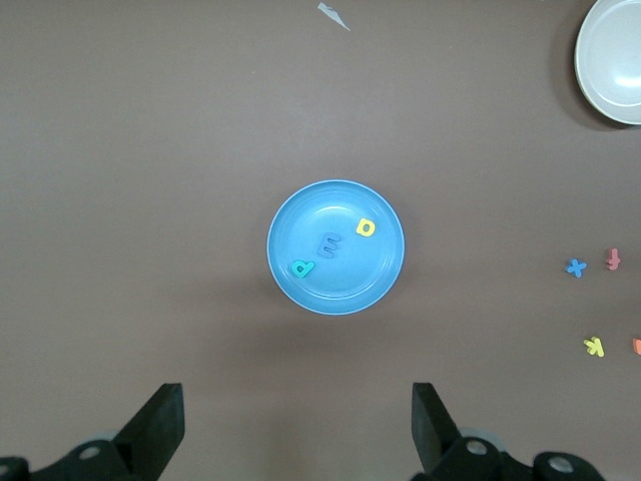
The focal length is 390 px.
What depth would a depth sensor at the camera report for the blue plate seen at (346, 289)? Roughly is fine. 584 mm.
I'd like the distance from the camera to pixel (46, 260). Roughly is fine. 577 mm.
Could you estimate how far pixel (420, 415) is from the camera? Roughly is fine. 137 mm.
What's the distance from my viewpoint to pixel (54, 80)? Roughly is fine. 541 mm.
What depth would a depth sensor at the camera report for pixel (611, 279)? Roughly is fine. 601 mm.
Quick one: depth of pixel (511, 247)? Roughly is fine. 590 mm.
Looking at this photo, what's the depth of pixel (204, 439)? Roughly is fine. 624 mm.
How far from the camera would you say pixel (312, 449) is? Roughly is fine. 631 mm.
